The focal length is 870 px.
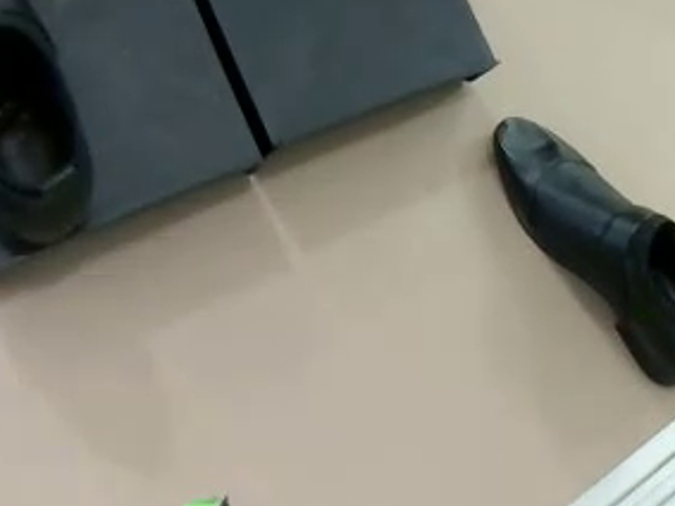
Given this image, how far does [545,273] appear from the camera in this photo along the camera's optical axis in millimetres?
705

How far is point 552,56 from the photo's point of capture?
80.0cm

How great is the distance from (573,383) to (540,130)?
0.217m

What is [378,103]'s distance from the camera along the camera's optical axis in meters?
0.663

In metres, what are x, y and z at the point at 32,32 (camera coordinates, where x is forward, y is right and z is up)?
(0.497, -0.189, 0.132)

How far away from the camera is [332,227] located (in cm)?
68.2

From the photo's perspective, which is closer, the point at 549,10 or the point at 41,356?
the point at 41,356

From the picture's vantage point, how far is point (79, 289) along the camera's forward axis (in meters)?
0.622

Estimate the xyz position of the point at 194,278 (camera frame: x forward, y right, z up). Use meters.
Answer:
(0.644, -0.108, -0.019)

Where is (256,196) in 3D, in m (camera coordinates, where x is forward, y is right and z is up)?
(0.680, -0.064, 0.044)

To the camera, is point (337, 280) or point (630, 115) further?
point (630, 115)

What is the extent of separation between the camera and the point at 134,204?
588 millimetres

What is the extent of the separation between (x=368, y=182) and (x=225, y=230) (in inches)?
4.93

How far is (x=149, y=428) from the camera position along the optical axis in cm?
59.4

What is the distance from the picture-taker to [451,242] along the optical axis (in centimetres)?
69.9

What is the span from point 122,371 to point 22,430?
8.5 cm

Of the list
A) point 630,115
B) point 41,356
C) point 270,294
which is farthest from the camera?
point 630,115

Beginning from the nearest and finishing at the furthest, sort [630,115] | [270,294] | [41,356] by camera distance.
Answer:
[41,356] → [270,294] → [630,115]

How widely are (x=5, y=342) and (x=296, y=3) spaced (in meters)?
0.334

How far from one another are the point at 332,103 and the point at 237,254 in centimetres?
13.4

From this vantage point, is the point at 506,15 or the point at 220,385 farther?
the point at 506,15

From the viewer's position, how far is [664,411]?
67.6cm

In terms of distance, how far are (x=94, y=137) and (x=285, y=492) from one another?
0.280 meters
